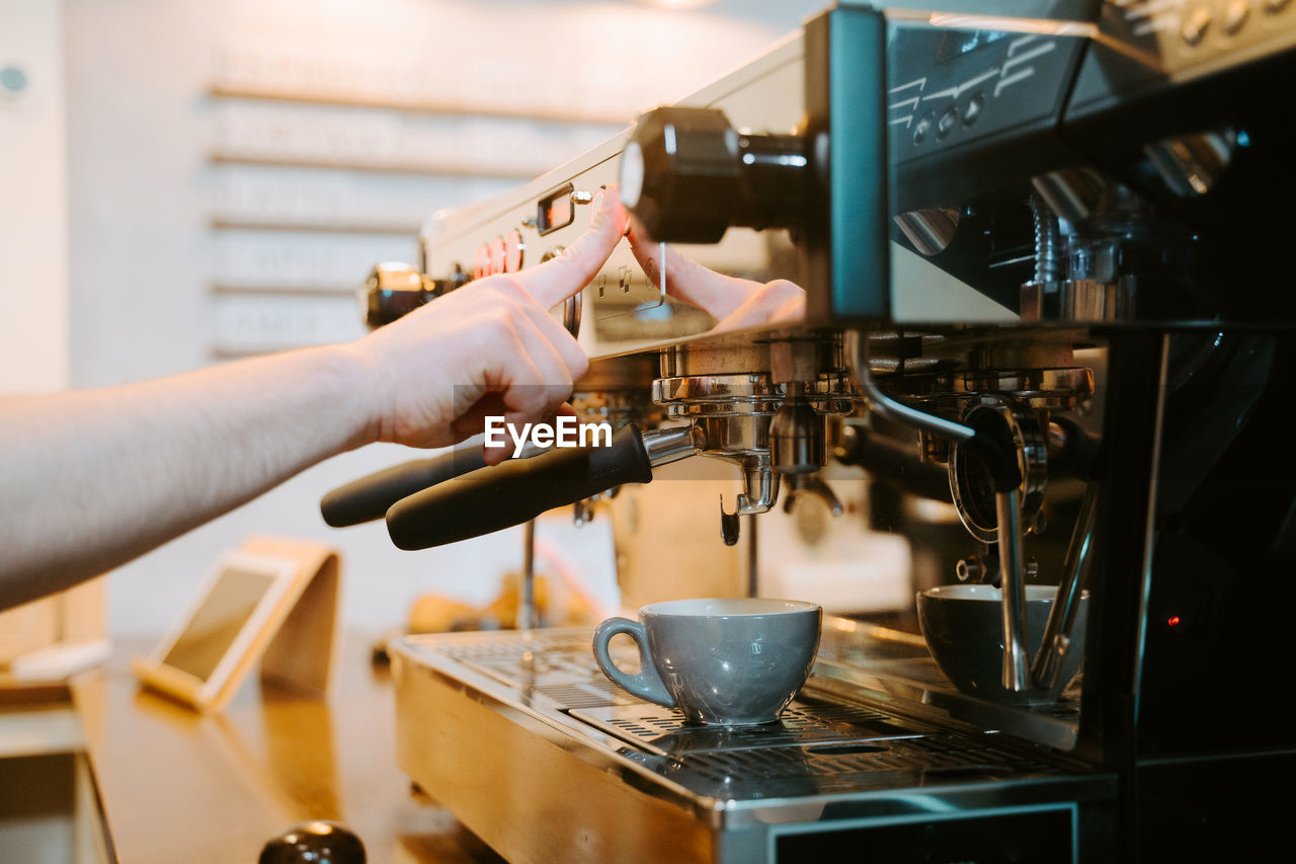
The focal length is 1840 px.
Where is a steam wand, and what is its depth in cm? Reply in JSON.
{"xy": [1003, 499], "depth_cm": 81.6}
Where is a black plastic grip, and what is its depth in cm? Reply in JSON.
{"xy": [514, 492], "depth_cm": 86.2}
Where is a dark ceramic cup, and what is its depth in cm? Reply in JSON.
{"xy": [718, 656], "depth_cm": 90.0}
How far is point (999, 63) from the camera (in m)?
0.741
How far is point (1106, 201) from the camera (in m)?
0.734
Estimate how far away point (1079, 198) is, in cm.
73.7
